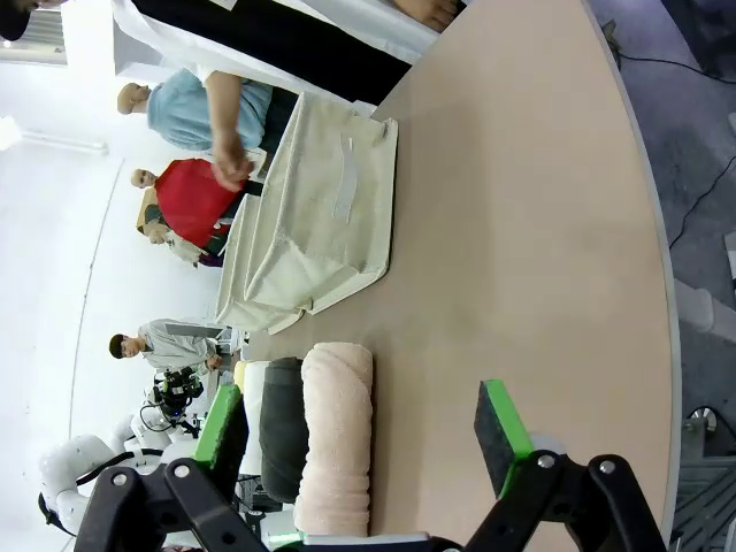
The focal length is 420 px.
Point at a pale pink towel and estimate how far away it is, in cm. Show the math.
Pixel: (335, 437)
Opposite edges: (308, 437), (370, 440)
Apparent span = sqrt((370 - 308)^2 + (440 - 437)^2) = 62 px
Real span: about 6.4 cm
Depth = focal length * real span / apparent span = 420 * 6.4 / 62 = 43.4 cm
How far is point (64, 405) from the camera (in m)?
3.922
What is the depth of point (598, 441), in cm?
19.8
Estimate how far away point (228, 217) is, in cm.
289.6
